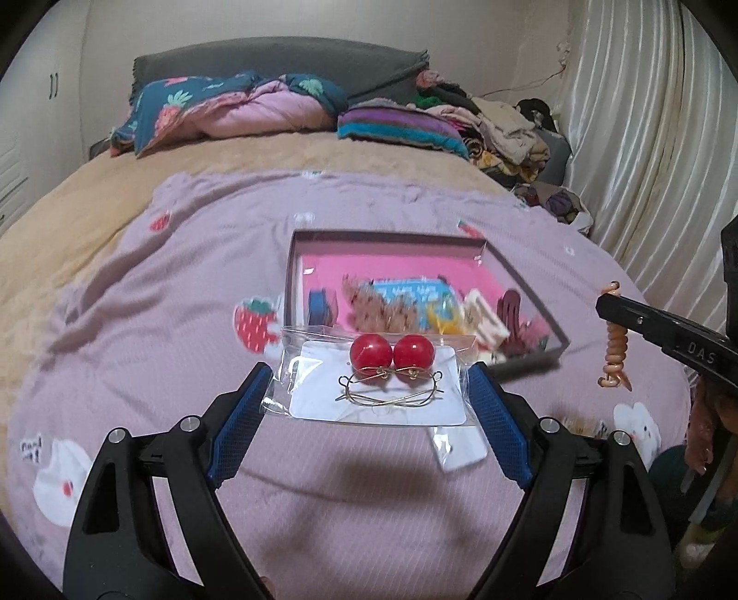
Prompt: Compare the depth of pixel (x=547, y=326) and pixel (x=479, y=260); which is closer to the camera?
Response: pixel (x=547, y=326)

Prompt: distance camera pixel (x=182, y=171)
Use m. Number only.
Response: 0.646

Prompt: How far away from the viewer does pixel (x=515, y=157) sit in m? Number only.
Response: 1.490

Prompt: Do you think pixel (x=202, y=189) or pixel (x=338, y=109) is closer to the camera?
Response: pixel (x=202, y=189)

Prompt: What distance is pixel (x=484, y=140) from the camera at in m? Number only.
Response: 1.510

